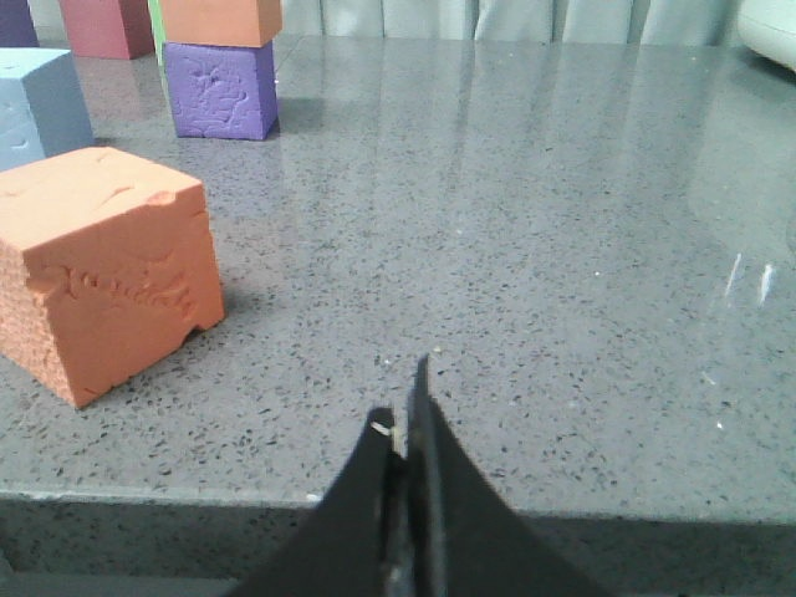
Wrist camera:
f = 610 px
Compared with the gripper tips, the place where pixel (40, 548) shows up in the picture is lower.
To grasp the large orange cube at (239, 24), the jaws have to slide left.
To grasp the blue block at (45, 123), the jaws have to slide left.
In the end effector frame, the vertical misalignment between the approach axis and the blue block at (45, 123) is 3 centimeters up.
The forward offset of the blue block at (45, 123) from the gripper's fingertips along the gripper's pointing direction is 25 centimeters.
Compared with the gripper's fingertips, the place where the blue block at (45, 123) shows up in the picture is higher.
